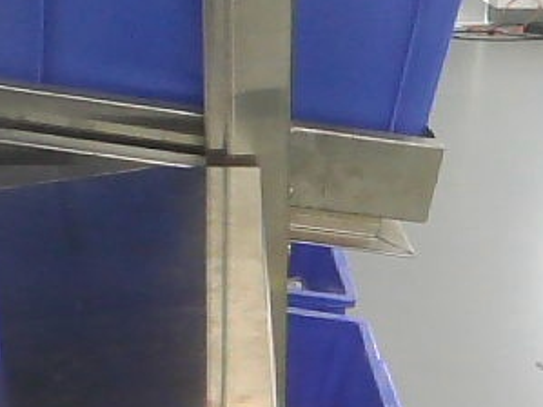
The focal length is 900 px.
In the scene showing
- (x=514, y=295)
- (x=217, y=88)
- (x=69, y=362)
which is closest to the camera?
(x=69, y=362)

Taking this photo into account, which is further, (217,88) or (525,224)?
(525,224)

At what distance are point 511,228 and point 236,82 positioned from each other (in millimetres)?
1891

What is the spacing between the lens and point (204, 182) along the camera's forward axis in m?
0.63

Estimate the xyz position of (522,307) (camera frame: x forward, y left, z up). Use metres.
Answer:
(1.998, -0.555, -0.233)

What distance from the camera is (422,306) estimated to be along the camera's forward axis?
201.0cm

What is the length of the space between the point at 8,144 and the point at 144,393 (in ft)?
1.14

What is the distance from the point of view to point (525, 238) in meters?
2.33

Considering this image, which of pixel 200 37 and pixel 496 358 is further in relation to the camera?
pixel 496 358

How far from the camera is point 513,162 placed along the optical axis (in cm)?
288.3

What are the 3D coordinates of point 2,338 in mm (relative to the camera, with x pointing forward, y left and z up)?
(412, 125, -63)

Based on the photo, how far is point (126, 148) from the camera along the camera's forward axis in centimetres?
68.4

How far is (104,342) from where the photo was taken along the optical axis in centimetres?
41.0

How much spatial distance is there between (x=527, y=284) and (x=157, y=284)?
5.780 feet

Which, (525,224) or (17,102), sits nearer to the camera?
(17,102)

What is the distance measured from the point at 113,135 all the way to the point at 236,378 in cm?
35.2

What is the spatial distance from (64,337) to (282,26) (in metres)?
0.30

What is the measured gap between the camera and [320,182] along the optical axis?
71.5 cm

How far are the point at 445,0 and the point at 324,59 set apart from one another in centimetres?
10.1

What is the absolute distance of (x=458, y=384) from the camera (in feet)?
5.64

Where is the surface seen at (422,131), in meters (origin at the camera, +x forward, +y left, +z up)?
(0.740, -0.123, 0.058)

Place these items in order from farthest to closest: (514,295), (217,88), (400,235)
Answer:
(514,295), (400,235), (217,88)

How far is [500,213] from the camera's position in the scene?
2.50m
